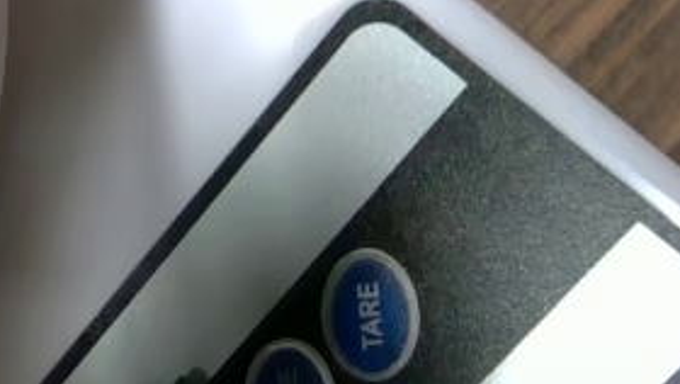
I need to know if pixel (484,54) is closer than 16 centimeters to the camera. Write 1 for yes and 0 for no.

1

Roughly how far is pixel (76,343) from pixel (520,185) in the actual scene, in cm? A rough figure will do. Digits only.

6

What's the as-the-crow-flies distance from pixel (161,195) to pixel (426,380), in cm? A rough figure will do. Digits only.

4

